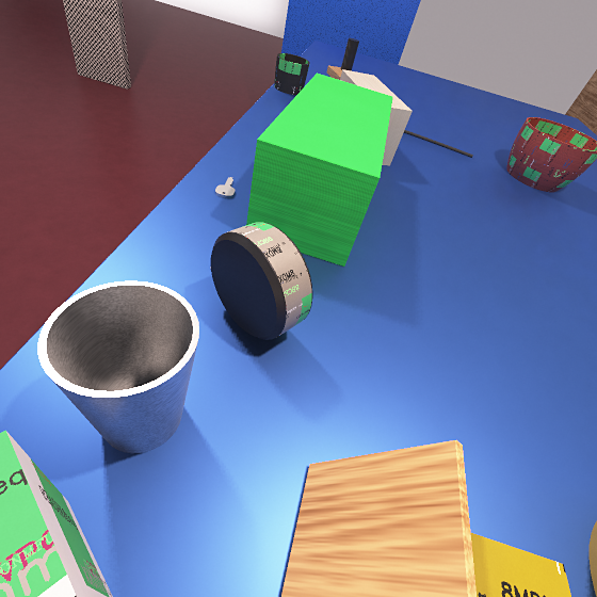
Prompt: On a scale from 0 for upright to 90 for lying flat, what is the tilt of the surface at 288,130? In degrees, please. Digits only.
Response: 90

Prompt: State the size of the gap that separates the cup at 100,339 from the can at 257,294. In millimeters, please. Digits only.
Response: 59

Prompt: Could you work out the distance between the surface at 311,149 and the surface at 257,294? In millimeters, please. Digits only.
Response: 148

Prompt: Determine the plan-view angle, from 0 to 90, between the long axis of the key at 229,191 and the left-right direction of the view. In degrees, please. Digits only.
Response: 84

